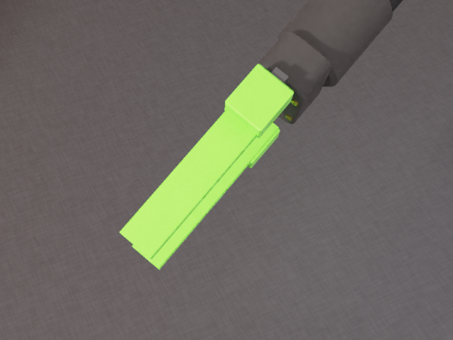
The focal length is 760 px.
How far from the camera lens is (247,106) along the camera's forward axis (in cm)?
43.3

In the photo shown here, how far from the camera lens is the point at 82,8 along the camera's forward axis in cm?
105.5

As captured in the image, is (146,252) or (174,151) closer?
(146,252)

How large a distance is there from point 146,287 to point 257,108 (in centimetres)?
39.2

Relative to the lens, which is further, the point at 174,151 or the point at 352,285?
the point at 174,151

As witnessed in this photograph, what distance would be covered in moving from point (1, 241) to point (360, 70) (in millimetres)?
501

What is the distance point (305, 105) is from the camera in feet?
1.613

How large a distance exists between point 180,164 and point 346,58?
0.129 m

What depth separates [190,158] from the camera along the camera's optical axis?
43.8 centimetres

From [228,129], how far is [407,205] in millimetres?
472

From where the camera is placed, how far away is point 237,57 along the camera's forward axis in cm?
100.6

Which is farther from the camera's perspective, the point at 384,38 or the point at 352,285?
the point at 384,38

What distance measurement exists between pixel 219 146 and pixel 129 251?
1.288 feet

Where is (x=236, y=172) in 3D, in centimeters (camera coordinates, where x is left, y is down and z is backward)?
(-0.6, 0.2, -51.1)

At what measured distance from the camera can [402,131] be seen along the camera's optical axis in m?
0.935

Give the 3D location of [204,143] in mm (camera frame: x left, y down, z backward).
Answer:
(12, -15, -440)

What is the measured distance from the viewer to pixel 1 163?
873 mm

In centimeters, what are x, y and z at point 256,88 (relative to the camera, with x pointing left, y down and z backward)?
(-1.7, -4.7, -43.6)

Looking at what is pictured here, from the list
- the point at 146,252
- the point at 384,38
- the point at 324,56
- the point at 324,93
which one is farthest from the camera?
the point at 384,38

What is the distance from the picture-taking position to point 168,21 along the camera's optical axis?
3.429 ft

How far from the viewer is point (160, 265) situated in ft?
1.631

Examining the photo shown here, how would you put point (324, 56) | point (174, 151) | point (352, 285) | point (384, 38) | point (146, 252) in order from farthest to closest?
point (384, 38), point (174, 151), point (352, 285), point (324, 56), point (146, 252)

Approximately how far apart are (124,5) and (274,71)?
0.667 metres
